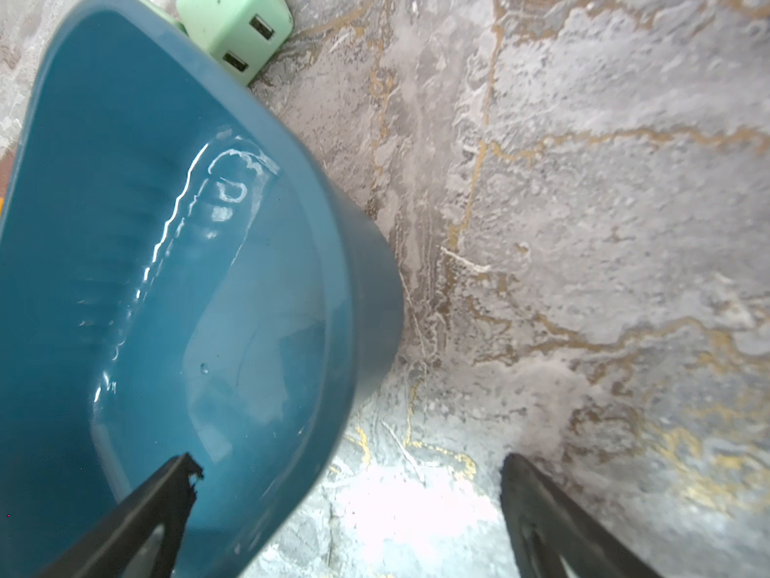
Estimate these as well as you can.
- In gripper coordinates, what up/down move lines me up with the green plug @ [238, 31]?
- up by 4.6 inches
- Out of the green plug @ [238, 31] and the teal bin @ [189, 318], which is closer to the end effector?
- the teal bin
